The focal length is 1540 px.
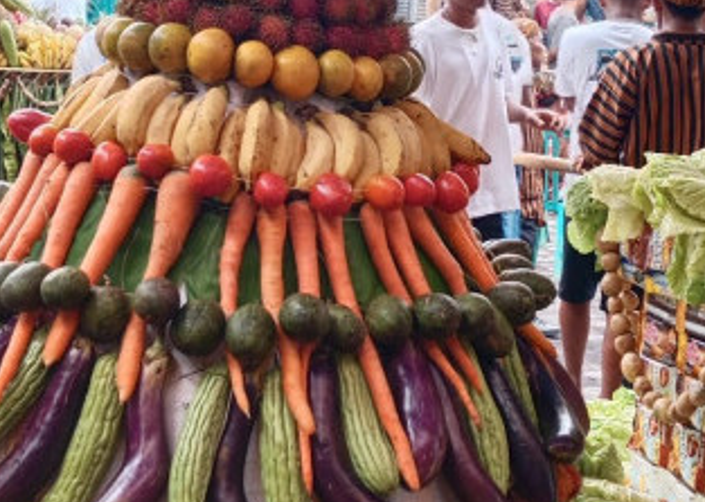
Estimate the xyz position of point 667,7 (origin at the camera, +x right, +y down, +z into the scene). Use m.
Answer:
(1.10, -0.85, 5.38)

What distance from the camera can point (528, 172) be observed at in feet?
29.1

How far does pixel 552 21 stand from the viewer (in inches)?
468

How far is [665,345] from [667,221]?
607 mm

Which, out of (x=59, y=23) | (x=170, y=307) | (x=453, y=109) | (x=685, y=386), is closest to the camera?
(x=170, y=307)

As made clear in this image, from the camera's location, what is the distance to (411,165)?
2.81 meters

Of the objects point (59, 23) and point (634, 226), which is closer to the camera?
point (634, 226)

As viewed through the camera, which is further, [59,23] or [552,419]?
[59,23]

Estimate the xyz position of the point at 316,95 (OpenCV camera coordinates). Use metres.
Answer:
(-0.07, -0.28, 2.79)

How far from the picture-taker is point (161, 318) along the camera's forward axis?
2544mm

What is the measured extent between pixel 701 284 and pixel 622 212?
556 mm

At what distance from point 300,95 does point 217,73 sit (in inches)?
6.0

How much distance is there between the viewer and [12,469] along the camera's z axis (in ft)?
8.14

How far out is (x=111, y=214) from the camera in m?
2.64

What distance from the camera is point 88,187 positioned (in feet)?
8.90

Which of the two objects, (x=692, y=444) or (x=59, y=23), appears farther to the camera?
(x=59, y=23)

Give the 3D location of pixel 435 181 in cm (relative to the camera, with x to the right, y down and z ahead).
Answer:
(16, -13, 288)

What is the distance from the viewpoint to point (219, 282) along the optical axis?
2.63 m

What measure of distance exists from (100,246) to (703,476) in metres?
2.27

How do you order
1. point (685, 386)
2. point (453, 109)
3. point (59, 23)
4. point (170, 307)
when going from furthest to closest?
point (59, 23) → point (453, 109) → point (685, 386) → point (170, 307)

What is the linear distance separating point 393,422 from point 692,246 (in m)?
1.59

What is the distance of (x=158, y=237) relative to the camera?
2.61 metres

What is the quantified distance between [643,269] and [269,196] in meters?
2.21
